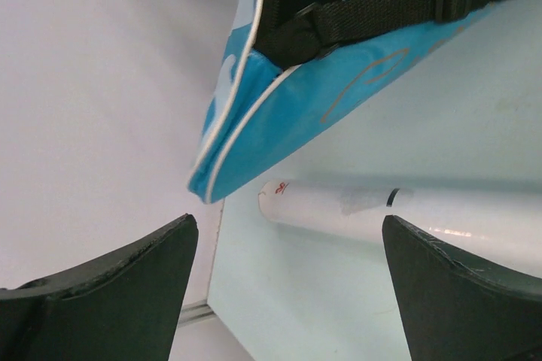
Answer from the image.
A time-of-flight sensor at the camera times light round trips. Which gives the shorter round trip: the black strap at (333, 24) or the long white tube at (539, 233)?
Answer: the black strap
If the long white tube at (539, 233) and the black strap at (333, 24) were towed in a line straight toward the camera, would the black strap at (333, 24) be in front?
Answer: yes
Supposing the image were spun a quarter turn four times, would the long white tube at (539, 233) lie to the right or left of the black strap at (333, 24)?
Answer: right
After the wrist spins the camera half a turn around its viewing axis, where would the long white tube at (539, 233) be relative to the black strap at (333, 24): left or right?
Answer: left
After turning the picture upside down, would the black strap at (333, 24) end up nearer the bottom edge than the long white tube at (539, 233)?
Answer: yes
